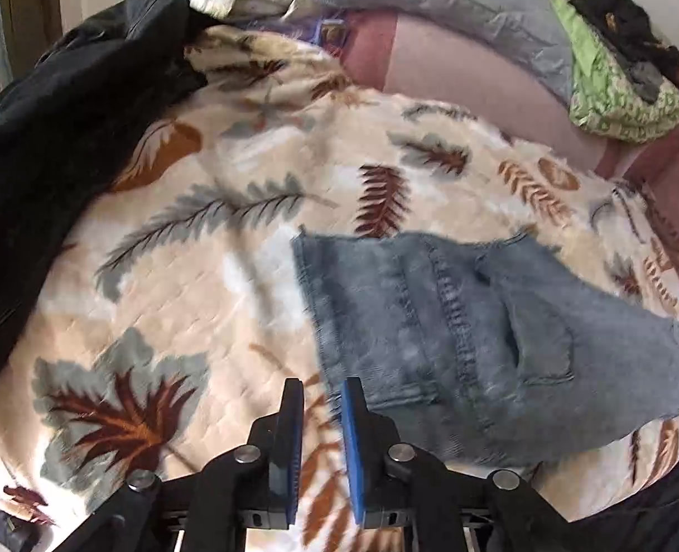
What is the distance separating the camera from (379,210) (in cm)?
34.8

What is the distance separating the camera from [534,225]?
0.423m

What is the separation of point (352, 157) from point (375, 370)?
0.919 ft

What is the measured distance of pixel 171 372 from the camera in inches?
7.70

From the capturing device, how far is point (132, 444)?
162 millimetres

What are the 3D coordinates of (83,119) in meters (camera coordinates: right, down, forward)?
(-0.240, -0.157, 0.236)

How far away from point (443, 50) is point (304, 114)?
394 millimetres

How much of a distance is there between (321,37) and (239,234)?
0.517 m

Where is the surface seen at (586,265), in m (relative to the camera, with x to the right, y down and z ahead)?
(0.355, -0.021, 0.399)

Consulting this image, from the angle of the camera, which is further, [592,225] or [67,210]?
[592,225]

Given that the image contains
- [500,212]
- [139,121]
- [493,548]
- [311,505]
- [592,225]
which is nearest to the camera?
[493,548]

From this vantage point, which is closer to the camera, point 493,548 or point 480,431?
point 493,548

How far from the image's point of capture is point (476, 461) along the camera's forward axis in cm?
17.3

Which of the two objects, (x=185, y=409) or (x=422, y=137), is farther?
(x=422, y=137)

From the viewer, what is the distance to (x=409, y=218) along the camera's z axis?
0.354 metres

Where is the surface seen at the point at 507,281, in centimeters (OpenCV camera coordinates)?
(15.8, 0.3, 29.4)

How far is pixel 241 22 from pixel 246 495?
741mm

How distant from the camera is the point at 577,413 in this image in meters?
0.227

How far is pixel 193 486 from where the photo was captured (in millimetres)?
59

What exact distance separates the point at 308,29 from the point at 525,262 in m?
0.573

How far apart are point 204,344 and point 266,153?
0.692 ft

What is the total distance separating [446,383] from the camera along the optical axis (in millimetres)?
209

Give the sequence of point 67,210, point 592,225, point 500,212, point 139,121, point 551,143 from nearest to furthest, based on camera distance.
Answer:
point 67,210 < point 139,121 < point 500,212 < point 592,225 < point 551,143
